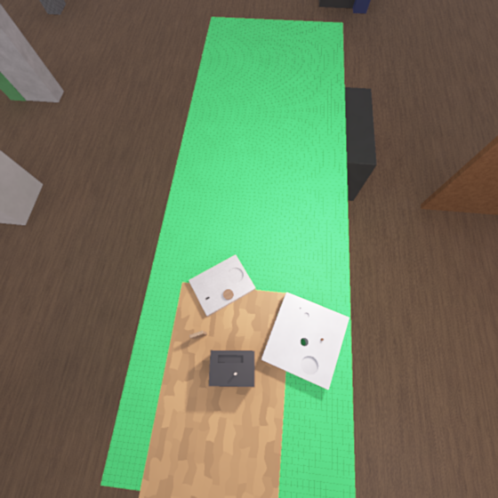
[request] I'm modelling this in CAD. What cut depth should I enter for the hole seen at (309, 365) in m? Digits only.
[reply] 0.01
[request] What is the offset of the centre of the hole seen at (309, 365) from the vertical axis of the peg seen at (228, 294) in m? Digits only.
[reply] 0.23
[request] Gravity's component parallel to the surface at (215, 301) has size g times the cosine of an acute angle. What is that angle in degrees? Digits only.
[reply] 90
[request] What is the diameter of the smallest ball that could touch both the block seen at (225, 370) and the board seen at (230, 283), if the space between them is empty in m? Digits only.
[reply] 0.08
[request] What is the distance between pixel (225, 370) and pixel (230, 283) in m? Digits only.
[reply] 0.20
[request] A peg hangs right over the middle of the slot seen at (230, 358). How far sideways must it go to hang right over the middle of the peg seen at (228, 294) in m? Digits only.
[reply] 0.14
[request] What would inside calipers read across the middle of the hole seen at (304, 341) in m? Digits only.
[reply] 0.02
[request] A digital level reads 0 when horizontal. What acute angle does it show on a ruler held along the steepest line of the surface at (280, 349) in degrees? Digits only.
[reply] 0
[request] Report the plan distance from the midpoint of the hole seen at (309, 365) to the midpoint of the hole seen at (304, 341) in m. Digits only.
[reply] 0.05
